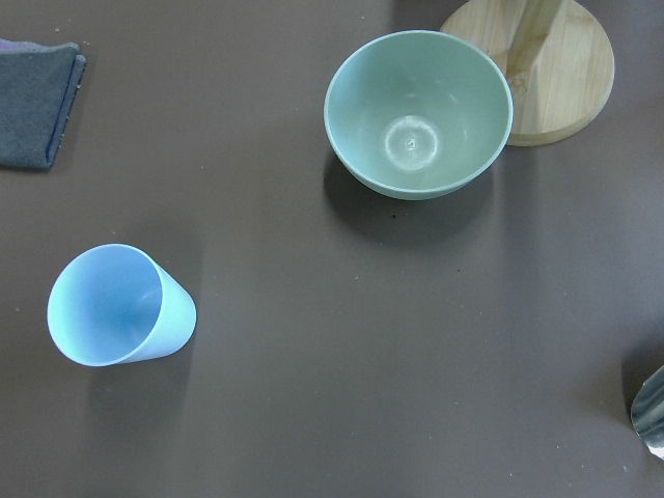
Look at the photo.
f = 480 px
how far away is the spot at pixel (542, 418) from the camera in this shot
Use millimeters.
approximately 331 mm
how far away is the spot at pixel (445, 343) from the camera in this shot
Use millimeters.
approximately 352 mm
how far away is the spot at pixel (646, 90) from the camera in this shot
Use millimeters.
approximately 393 mm
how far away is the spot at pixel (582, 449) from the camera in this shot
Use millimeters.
approximately 323 mm
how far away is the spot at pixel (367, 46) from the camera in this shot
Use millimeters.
approximately 362 mm
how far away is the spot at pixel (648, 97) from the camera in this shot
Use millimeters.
approximately 391 mm
